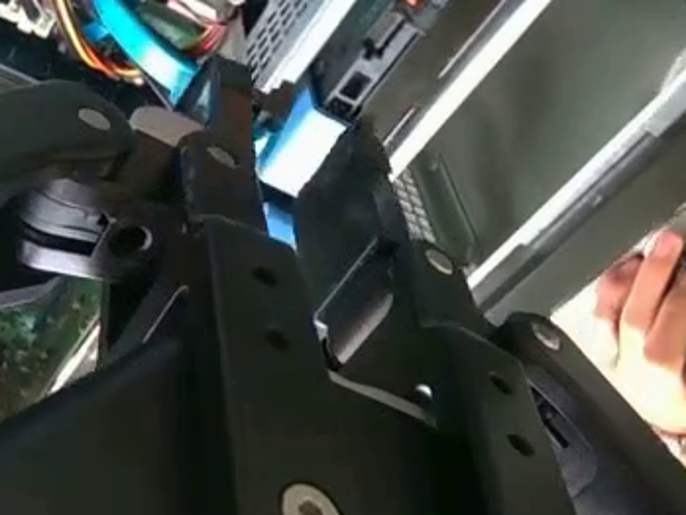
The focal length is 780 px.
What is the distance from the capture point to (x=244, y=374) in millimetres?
75

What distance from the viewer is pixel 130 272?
0.340 feet

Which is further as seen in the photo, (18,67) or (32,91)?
(18,67)

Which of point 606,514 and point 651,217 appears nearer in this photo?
point 606,514

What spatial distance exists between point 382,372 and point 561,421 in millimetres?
26

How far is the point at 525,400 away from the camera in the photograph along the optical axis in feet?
0.320

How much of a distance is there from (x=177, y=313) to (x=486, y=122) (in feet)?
0.753

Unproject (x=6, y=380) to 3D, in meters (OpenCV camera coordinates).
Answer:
(-0.193, 0.072, 0.437)

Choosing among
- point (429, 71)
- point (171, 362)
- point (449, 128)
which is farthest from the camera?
point (449, 128)

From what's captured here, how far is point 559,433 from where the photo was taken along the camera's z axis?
11.3cm

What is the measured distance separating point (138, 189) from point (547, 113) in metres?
0.197

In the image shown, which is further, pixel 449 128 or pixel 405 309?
pixel 449 128

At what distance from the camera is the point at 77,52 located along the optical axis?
27.9cm

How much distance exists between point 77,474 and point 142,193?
52mm

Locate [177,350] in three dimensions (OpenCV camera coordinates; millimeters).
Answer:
(-17, 10, 82)

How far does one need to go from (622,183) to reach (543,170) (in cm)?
5.3

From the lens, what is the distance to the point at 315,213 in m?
0.144

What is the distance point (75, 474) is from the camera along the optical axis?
64 mm

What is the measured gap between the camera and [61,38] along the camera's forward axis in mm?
310

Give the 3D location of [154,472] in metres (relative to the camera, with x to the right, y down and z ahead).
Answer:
(-0.017, 0.019, 0.069)

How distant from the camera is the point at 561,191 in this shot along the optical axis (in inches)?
8.66

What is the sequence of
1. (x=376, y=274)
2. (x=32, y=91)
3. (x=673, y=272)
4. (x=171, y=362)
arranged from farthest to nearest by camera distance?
1. (x=673, y=272)
2. (x=376, y=274)
3. (x=32, y=91)
4. (x=171, y=362)

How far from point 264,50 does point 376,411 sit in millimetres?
161
